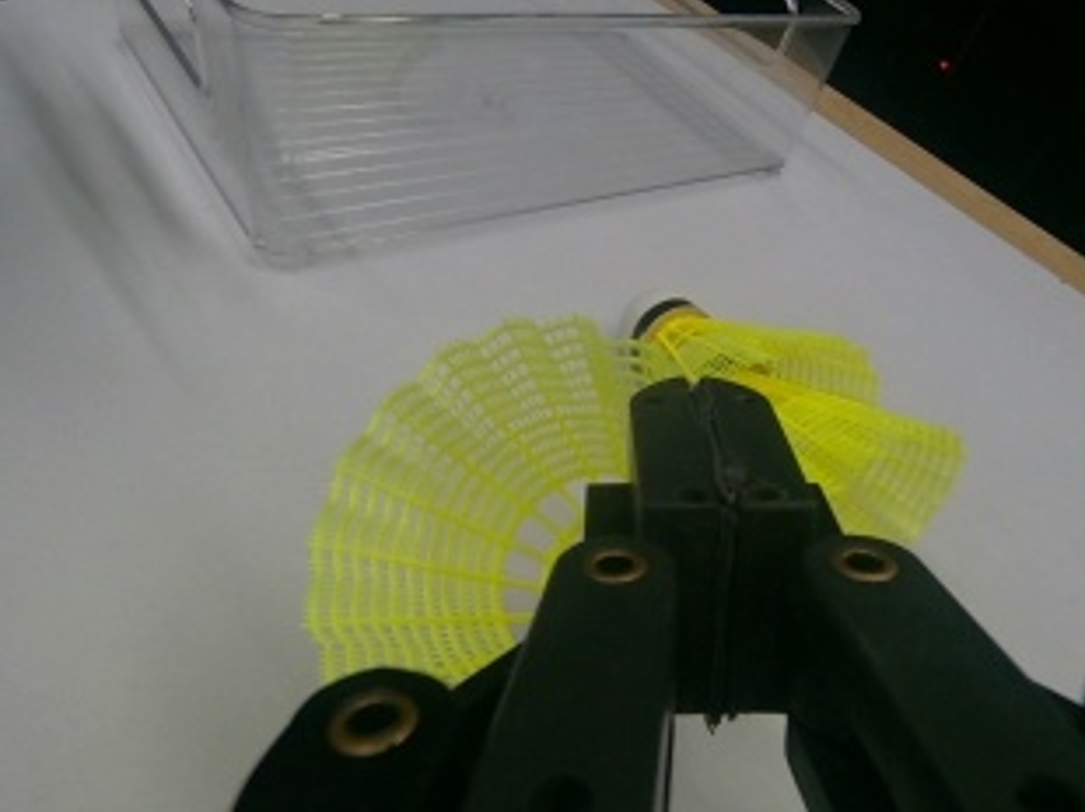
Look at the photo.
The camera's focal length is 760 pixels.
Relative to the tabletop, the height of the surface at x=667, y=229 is 0 mm.
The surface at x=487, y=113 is 47 mm above the tabletop.
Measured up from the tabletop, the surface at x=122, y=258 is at 0 mm.
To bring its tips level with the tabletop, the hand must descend 88 mm.
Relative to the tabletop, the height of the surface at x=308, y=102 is 55 mm.
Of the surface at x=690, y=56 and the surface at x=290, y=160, the surface at x=690, y=56 is higher.
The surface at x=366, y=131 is 44 mm above the tabletop.
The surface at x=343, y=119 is 49 mm above the tabletop.
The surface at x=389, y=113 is 49 mm above the tabletop.
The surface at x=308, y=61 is 67 mm above the tabletop.
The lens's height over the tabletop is 168 mm.
